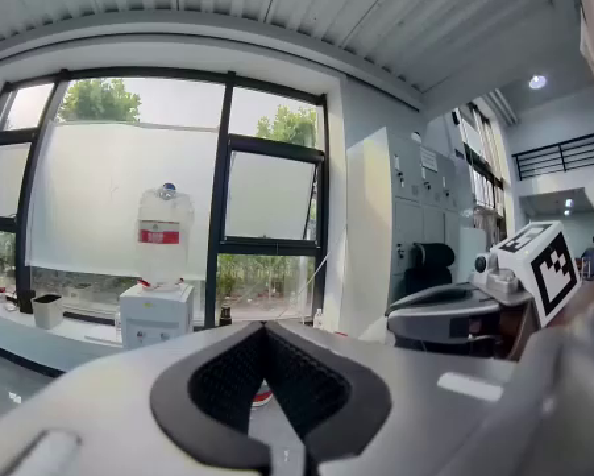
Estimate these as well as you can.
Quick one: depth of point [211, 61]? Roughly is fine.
124 centimeters.

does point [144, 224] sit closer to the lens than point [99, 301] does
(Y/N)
Y.

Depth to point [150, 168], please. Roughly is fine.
124 centimeters.

